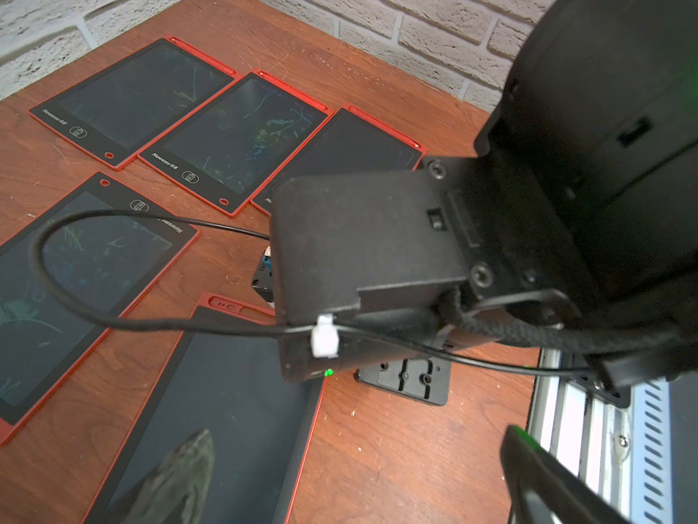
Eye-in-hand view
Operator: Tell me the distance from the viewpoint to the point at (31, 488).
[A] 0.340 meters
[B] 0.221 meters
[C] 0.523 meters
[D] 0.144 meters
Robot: B
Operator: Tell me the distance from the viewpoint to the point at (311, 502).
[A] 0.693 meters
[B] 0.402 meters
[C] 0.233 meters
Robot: C
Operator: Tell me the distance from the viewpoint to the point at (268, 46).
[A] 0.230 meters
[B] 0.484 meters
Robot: B
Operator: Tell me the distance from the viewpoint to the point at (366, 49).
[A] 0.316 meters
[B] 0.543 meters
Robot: B
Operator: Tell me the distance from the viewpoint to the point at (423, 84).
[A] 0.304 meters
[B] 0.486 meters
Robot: B
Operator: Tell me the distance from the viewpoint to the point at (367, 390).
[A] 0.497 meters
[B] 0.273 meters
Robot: B
